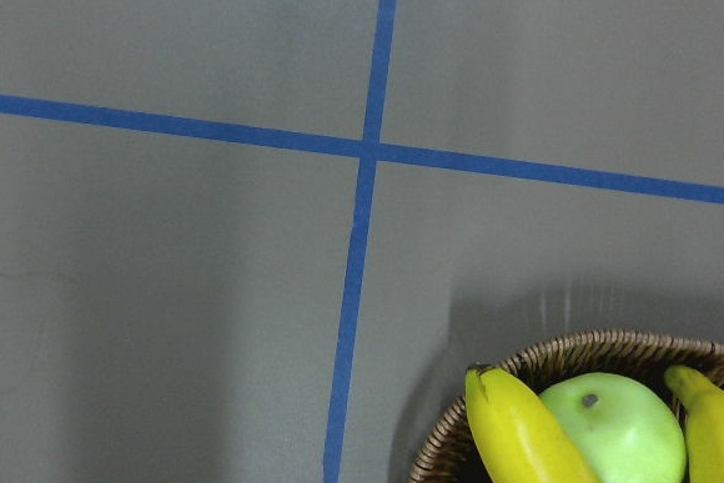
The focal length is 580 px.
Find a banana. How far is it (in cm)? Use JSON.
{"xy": [524, 441], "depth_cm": 25.4}
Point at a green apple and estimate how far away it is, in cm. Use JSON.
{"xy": [607, 429], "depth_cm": 27.6}
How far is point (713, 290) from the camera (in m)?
0.346
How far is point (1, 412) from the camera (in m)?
0.317
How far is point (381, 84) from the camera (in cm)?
33.0
